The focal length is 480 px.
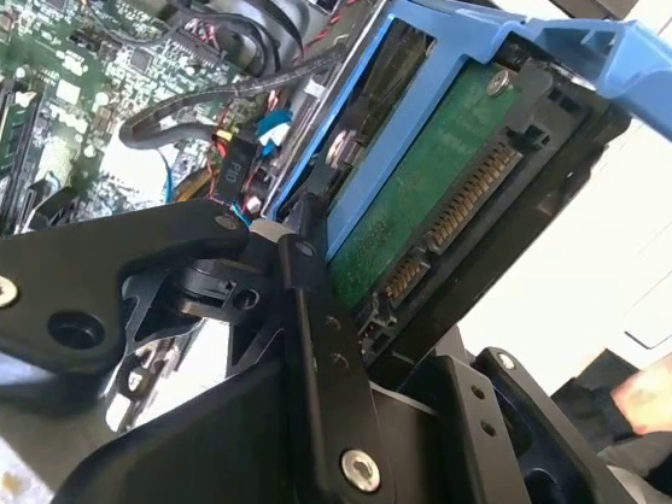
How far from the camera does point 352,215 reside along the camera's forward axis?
0.429 feet

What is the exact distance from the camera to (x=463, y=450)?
82 millimetres

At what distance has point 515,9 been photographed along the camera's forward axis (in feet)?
0.55

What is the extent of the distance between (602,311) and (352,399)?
1.419 feet

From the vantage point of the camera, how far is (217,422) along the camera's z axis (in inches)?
2.74

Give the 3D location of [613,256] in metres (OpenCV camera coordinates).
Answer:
(0.235, 0.004, 0.406)

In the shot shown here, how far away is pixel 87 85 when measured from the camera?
1.053ft

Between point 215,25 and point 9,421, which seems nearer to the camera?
point 9,421

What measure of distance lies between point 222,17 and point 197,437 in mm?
290

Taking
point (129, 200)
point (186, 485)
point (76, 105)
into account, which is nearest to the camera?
point (186, 485)

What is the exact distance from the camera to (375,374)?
0.12 meters

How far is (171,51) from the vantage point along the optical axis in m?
0.31

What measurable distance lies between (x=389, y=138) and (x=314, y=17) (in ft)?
0.70

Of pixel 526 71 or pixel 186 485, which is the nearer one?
pixel 186 485

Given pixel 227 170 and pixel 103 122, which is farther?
pixel 103 122

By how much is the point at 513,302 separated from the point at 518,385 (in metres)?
0.34

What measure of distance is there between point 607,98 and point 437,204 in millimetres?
36

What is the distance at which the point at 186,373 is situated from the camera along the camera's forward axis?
257 mm

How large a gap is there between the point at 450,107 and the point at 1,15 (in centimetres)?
32.5

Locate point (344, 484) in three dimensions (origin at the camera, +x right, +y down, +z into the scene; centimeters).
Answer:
(0.1, 3.1, 6.2)

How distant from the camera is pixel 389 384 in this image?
115 mm

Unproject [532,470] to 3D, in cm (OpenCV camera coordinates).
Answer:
(4.2, 4.7, 10.1)

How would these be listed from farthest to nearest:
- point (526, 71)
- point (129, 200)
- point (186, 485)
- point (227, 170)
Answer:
point (129, 200) → point (227, 170) → point (526, 71) → point (186, 485)
